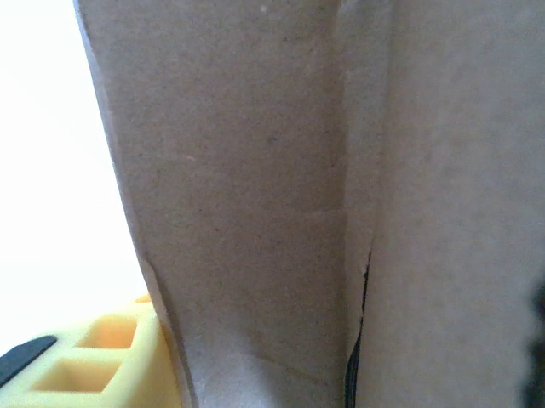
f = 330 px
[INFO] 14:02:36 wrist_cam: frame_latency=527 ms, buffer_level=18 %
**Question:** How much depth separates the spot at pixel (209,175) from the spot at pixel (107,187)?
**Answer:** approx. 0.201 meters

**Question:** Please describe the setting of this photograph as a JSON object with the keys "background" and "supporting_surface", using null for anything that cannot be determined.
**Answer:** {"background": "bright, featureless white", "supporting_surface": null}

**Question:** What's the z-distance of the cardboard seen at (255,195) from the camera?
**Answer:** approx. 0.062 meters

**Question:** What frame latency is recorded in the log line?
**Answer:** The recorded frame latency is 527 ms.

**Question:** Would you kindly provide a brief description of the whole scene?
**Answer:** The view is a close-up dominated by brown material that is folded along a roughly vertical line, with a narrow dark gap towards the bottom of the fold. A yellow item with recessed openings and a black part appears at the lower left. The area behind them on the left is overexposed and shows no detail.

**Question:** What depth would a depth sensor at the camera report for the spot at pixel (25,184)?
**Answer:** approx. 0.221 meters

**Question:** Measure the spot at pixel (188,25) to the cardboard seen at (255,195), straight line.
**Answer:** approx. 0.030 meters

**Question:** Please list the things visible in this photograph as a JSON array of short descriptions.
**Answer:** ["brown cardboard with a fold", "yellow object with recessed openings and a black part", "dark, blurred shape at the right edge"]

